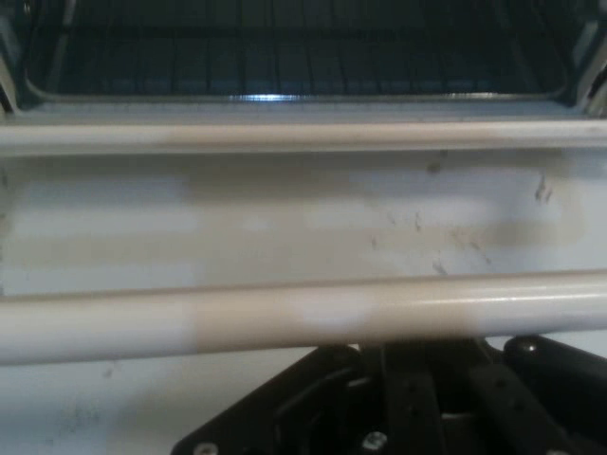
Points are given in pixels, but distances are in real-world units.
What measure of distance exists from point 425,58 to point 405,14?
60mm

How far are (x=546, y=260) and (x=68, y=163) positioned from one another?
0.330 m

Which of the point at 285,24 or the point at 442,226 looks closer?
the point at 442,226

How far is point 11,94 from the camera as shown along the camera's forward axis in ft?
1.171

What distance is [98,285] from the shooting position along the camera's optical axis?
13.80 inches

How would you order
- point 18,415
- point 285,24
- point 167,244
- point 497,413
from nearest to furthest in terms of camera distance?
point 497,413
point 18,415
point 167,244
point 285,24

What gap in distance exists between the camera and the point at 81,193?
0.385m

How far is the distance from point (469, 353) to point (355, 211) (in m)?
0.267

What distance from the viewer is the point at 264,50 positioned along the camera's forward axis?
461 millimetres

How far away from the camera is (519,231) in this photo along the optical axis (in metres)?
0.397

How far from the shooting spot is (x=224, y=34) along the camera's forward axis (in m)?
0.469

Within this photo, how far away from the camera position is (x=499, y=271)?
0.378m

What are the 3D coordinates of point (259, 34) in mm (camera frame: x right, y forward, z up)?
(-37, 473, 158)

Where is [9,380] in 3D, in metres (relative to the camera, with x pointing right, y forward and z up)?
(-0.162, 0.319, -0.085)

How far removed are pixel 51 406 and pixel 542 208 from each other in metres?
0.339

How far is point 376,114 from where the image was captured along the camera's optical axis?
38.5 cm

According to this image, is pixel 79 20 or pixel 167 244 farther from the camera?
pixel 79 20

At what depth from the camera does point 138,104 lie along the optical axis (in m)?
0.377

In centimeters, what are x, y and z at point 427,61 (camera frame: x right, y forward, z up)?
(9.9, 46.6, 13.4)

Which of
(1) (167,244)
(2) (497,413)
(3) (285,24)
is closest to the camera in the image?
(2) (497,413)

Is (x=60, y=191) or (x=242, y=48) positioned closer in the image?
(x=60, y=191)

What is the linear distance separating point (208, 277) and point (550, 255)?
228 millimetres

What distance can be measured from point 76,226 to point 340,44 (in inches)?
9.94
